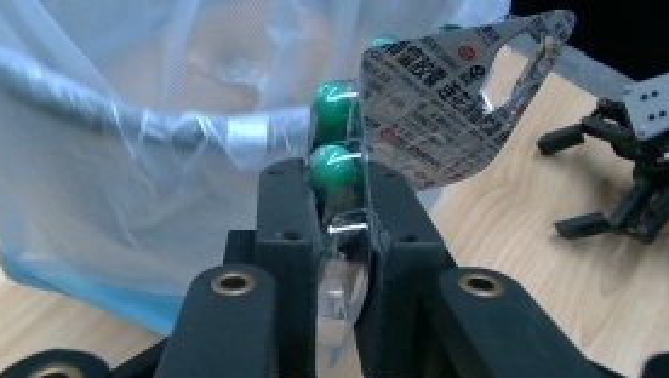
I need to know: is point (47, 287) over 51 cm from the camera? No.
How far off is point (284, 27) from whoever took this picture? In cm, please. Around 35.1 cm.
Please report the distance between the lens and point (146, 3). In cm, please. Around 33.5 cm.
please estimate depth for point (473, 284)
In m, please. Around 0.081 m.
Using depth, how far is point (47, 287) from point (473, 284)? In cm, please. Around 23.9 cm.
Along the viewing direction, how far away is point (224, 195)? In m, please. Around 0.162 m.
